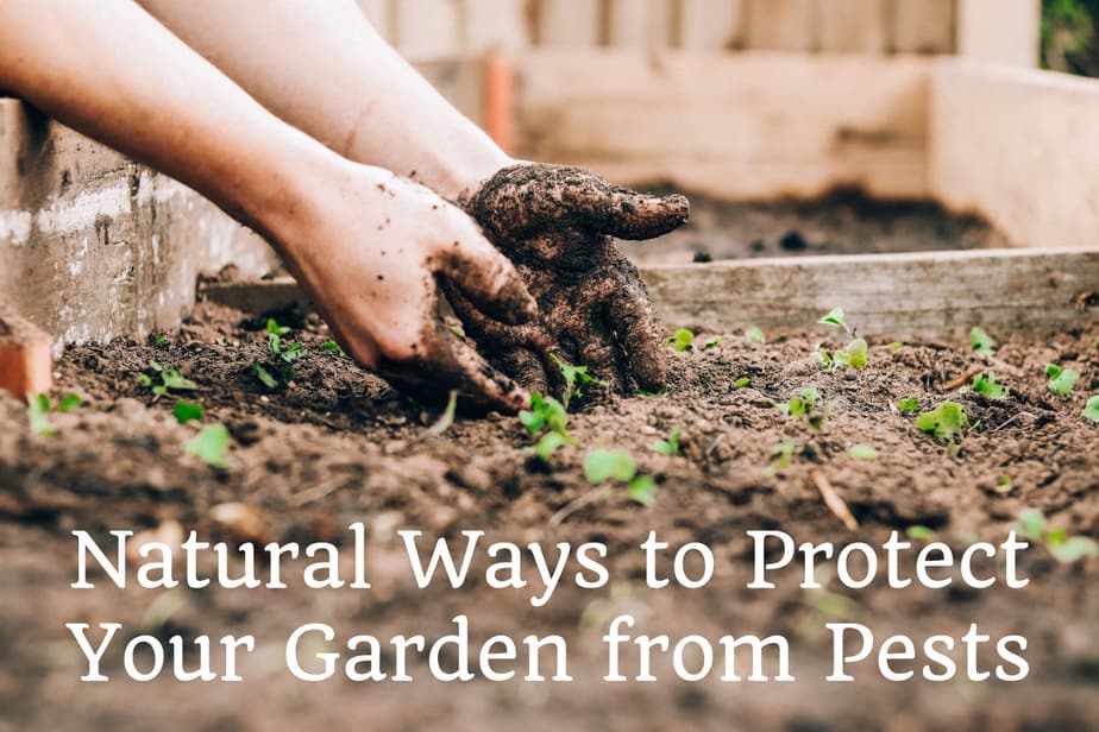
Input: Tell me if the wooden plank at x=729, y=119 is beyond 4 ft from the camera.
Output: Yes.
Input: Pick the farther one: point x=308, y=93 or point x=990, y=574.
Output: Point x=308, y=93.
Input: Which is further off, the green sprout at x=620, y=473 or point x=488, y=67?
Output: Point x=488, y=67.
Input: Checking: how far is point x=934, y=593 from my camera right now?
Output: 3.3 ft.
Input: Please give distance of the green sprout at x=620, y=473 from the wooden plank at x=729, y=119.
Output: 5.2 ft.
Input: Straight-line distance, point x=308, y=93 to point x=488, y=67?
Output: 4.0 ft.
